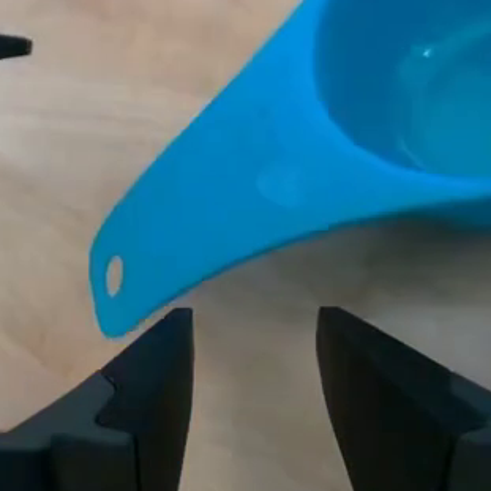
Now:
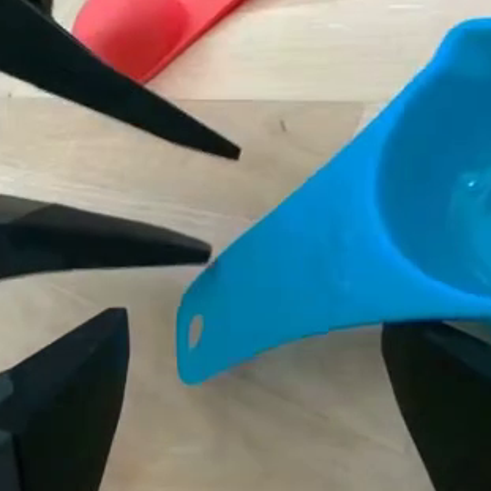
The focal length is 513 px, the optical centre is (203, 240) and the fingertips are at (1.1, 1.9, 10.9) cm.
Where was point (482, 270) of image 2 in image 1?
[433, 149]
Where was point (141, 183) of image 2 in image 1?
[86, 65]
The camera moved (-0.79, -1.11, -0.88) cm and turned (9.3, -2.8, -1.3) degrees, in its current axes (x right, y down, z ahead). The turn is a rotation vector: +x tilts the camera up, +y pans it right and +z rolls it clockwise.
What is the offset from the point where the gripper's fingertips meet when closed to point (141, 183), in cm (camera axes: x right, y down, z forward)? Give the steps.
In image 1: (86, 65)
Lens distortion: small
Corrected for the turn = (86, 65) rotated by (-9.3, 2.8, 1.3) degrees = (119, 153)
Parallax in y = 153 - 183 = -30 px
Pixels from centre = 153 - 240 = -87 px
Depth = (focal length × move down - pixels from centre × move ahead) / parallax = (513 × (-1.11) - (-87) × (-0.88)) / (-30) = (-569.43 - 76.56) / (-30) = -645.99 / (-30) = 21.5 cm
Right of the camera = (x - centre x) × depth / focal length = (141 - 203) × 21.5 / 513 = -2.6 cm
Down from the camera = (y - centre y) × depth / focal length = (183 - 240) × 21.5 / 513 = -2.4 cm
Offset = (right, down, depth) - fingertips = (-2.6, -2.4, 21.5) - (1.1, 1.9, 10.9) = (-3.7, -4.3, 10.6) cm
Would closing now pinch that exact spot? no
